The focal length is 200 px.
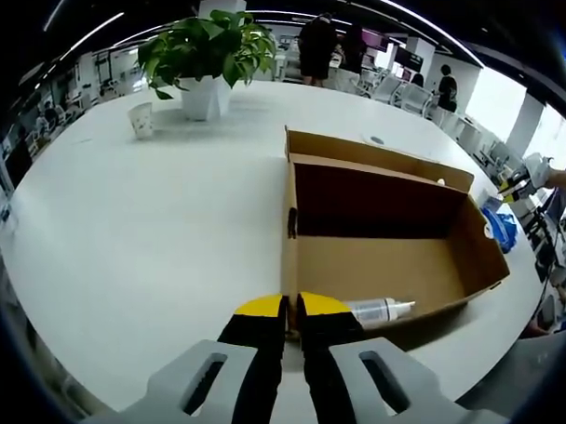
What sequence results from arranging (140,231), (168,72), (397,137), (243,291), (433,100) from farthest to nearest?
1. (433,100)
2. (397,137)
3. (168,72)
4. (140,231)
5. (243,291)

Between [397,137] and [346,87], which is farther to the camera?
[346,87]

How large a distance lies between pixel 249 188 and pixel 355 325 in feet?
0.83

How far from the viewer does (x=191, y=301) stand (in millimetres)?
176

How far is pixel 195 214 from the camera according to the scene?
0.25m

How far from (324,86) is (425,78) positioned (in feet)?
15.80

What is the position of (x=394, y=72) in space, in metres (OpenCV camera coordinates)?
(2.090, -2.688, 2.600)

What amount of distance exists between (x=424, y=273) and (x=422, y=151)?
470mm

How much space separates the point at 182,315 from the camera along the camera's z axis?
0.540ft

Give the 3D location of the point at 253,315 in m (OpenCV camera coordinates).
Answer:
(-0.015, 0.050, 0.084)

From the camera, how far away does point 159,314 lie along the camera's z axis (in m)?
0.16

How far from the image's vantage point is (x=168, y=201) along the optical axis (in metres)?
0.26

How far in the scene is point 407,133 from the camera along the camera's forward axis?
0.58 metres

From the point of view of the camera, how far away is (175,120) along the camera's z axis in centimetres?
46.2

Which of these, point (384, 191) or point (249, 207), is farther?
point (249, 207)

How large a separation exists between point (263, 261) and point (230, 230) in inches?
2.38

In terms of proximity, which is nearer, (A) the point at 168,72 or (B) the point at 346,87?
(A) the point at 168,72

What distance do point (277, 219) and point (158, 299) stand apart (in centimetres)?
18.1

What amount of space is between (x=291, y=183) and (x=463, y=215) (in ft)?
0.95

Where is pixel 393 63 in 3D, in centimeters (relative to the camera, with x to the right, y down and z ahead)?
(202.6, -279.2, 246.0)

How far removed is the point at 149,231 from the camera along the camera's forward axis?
0.738 ft

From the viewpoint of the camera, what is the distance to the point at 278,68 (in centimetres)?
247.7

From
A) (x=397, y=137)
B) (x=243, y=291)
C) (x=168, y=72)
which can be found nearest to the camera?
(x=243, y=291)
